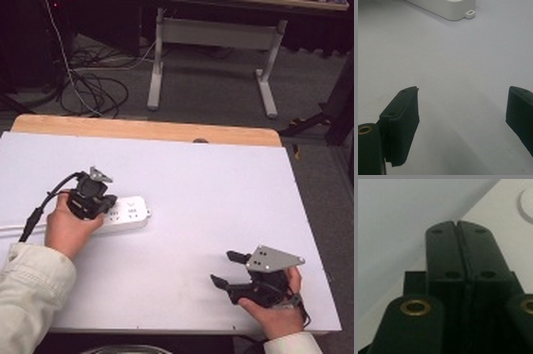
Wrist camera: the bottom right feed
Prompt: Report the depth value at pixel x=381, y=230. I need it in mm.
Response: 150mm

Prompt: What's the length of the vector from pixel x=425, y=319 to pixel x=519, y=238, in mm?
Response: 56mm

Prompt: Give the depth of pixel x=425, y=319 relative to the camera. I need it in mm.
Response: 71mm

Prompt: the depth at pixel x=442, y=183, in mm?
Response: 161mm

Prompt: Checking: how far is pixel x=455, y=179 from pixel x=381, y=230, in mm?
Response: 42mm

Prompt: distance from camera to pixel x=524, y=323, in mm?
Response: 71mm

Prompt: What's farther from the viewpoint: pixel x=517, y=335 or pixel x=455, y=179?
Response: pixel x=455, y=179

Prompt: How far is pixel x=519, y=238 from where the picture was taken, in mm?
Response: 116mm

